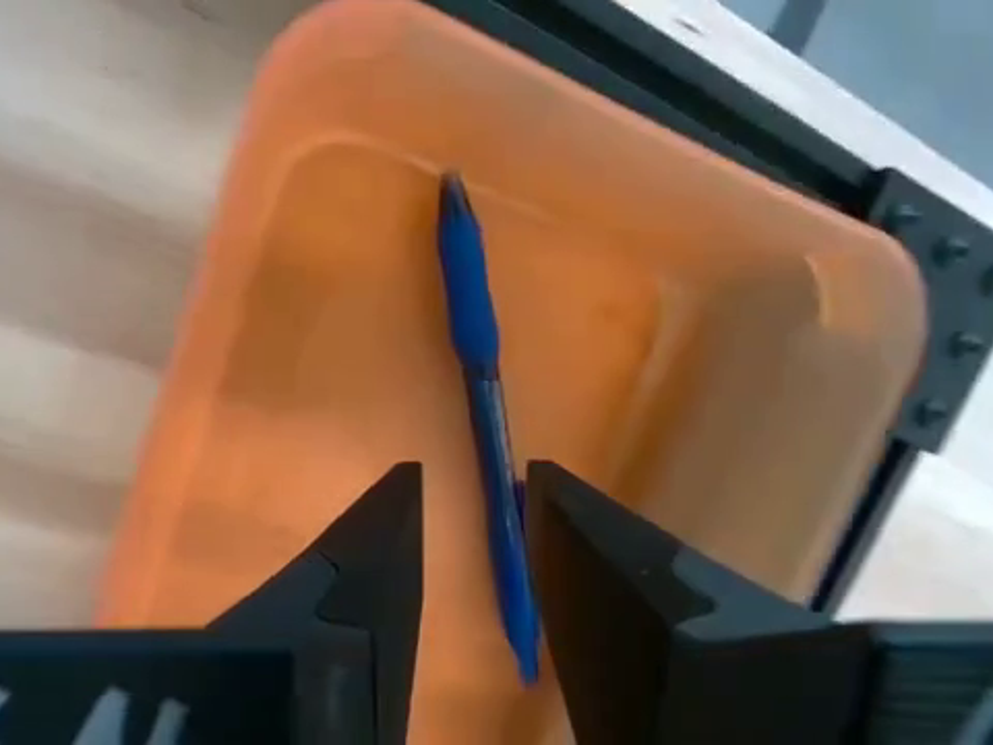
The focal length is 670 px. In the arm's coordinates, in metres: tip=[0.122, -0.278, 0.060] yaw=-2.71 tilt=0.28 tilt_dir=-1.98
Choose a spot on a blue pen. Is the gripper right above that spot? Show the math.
Blue pen: at (472, 319)
Where the gripper would land: (407, 401)
Gap right in the image ~ 0.015 m
Gap up in the image ~ 0.021 m
Image right, in the arm's axes = (cos(yaw), sin(yaw)) = (cos(-2.71), sin(-2.71)) = (-0.908, -0.418)
Image up, in the arm's axes = (-sin(yaw), cos(yaw)) = (0.418, -0.908)
Move = gap right * image right + gap up * image up = 0.015 * (-0.908, -0.418) + 0.021 * (0.418, -0.908) = (-0.005, -0.025) m
New position = tip + move = (0.122, -0.278) + (-0.005, -0.025) = (0.117, -0.303) m
Distance to move = sqrt((-0.005)**2 + (-0.025)**2) = 0.025 m
Lined up (within 0.02 m)? 0.025 >= 0.02, so no
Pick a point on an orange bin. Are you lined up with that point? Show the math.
Orange bin: at (710, 309)
Where the gripper would land: (407, 401)
Gap right in the image ~ 0.082 m
Gap up in the image ~ 0.023 m
Image right, in the arm's axes = (cos(yaw), sin(yaw)) = (cos(-2.71), sin(-2.71)) = (-0.908, -0.418)
Image up, in the arm's axes = (-sin(yaw), cos(yaw)) = (0.418, -0.908)
Move = gap right * image right + gap up * image up = 0.082 * (-0.908, -0.418) + 0.023 * (0.418, -0.908) = (-0.065, -0.055) m
New position = tip + move = (0.122, -0.278) + (-0.065, -0.055) = (0.057, -0.333) m
Distance to move = sqrt((-0.065)**2 + (-0.055)**2) = 0.085 m
Lined up (within 0.02 m)? 0.085 >= 0.02, so no
